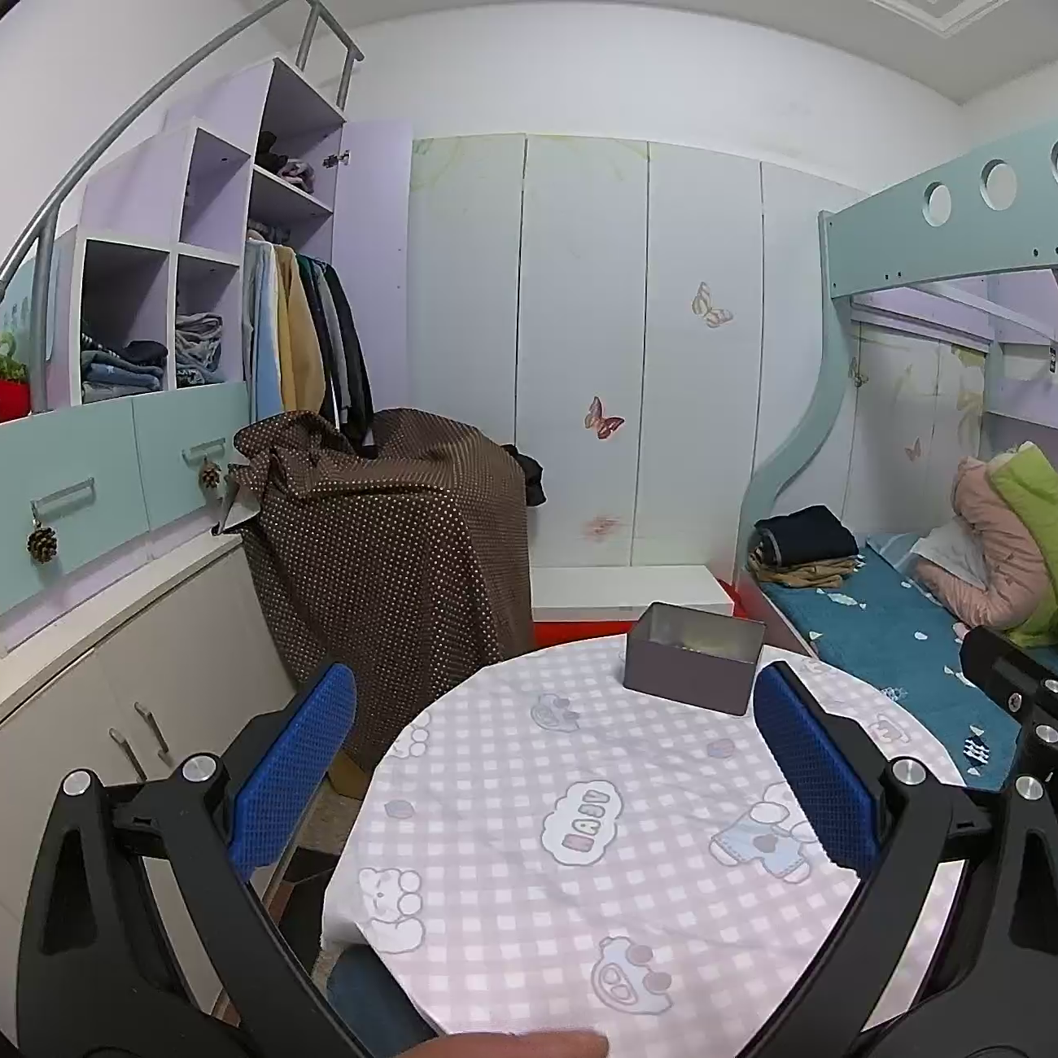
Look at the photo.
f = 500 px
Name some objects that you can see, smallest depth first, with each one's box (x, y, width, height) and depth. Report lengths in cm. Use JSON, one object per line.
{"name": "gray storage box", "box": [623, 602, 143, 113], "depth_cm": 47.9}
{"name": "brown polka dot cloth", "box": [230, 409, 303, 362], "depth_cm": 86.4}
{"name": "hanging jacket", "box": [276, 247, 49, 166], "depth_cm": 103.9}
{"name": "hanging jacket", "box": [324, 264, 50, 182], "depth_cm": 133.6}
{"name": "folded dark clothing", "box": [755, 505, 103, 64], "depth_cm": 140.6}
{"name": "folded dark clothing", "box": [503, 444, 44, 63], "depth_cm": 146.5}

